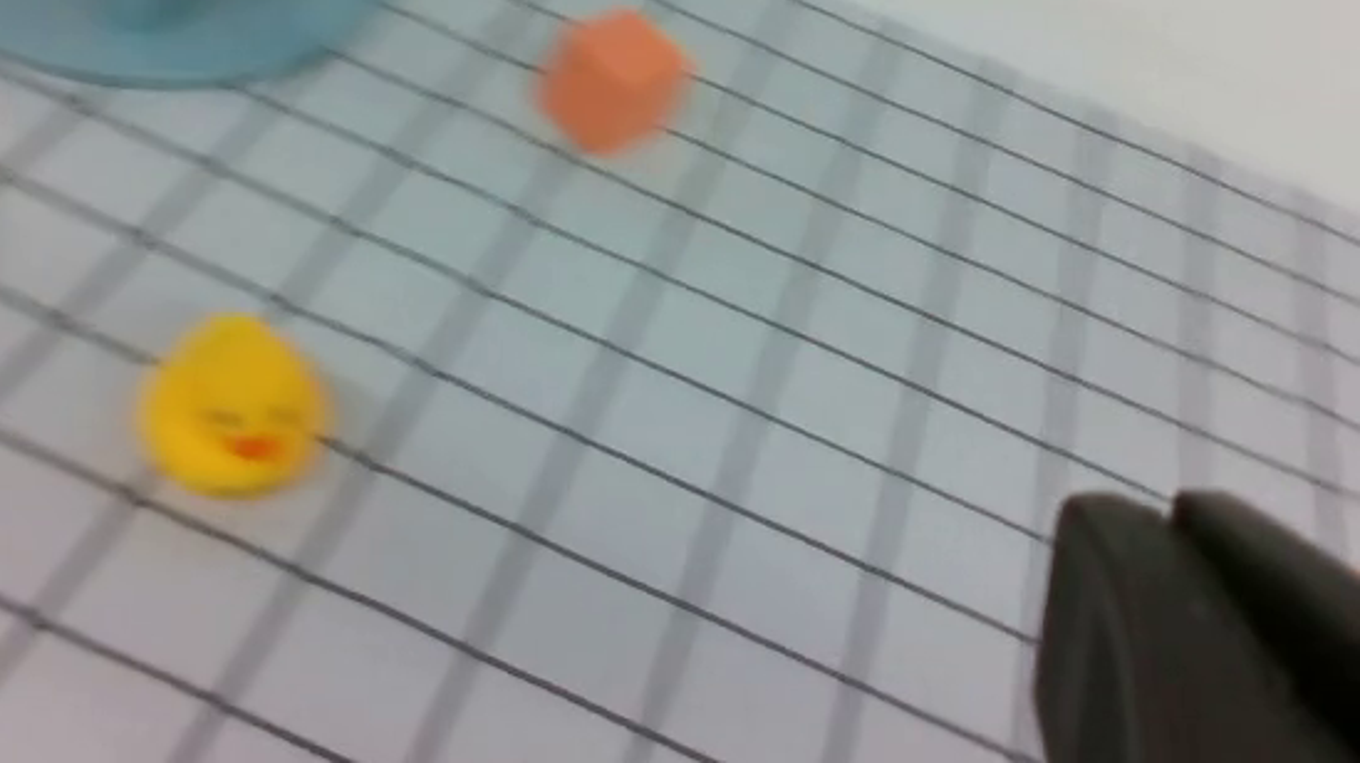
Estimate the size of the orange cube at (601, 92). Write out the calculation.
Actual size ~ 5.0 cm
Opposite edges: (564, 130), (662, 32)
Size in the image = sqrt((662 - 564)**2 + (130 - 32)**2) = 139 px
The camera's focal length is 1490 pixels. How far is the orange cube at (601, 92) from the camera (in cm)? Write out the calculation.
Depth = focal length * actual size / size in the image = 1490 * 5.0 / 139 = 53.6 cm
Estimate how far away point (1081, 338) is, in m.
0.54
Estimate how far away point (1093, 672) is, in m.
0.10
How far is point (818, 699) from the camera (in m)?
0.39
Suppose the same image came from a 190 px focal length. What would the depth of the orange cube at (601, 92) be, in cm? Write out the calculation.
Depth = focal length * actual size / size in the image = 190 * 5.0 / 139 = 6.8 cm
